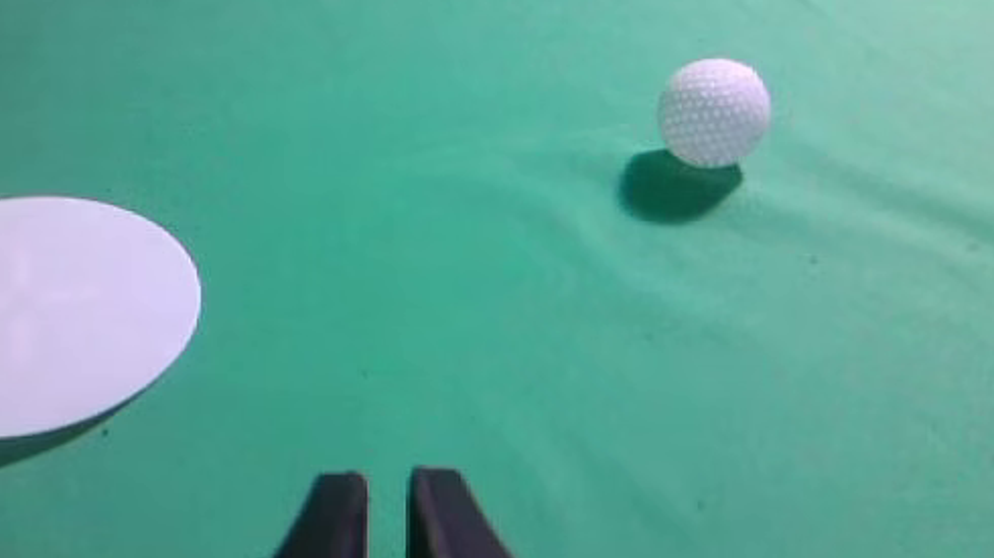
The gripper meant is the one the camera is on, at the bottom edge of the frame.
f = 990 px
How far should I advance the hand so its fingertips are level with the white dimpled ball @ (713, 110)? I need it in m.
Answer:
About 0.254 metres
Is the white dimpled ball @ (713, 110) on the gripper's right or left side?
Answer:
Right
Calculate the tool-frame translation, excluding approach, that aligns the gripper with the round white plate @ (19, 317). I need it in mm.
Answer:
Left: 123 millimetres, down: 59 millimetres
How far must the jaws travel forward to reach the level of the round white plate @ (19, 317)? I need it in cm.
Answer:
About 21.0 centimetres
